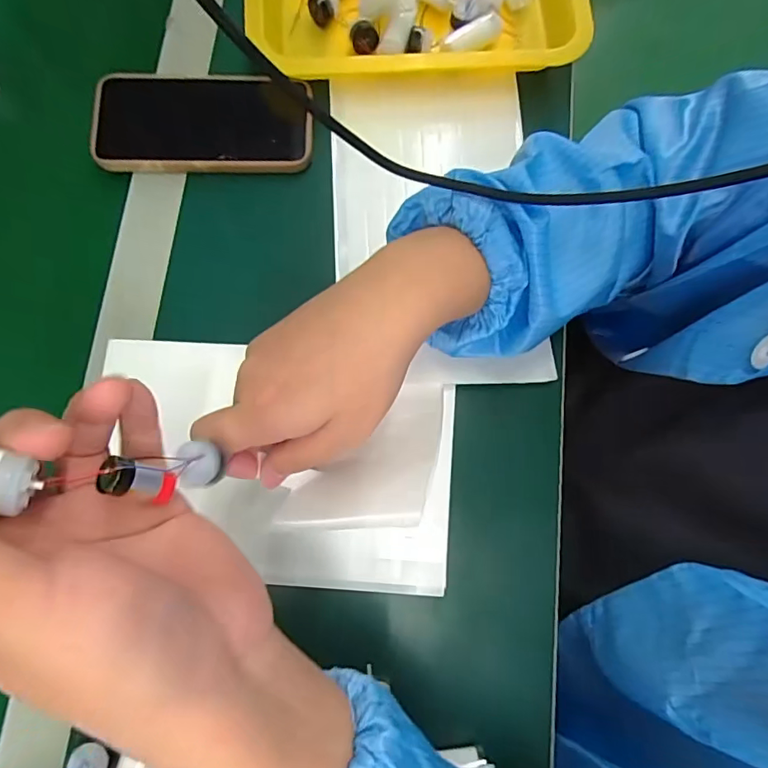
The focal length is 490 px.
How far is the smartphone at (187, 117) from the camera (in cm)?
37.7
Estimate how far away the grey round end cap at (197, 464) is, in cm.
22.6
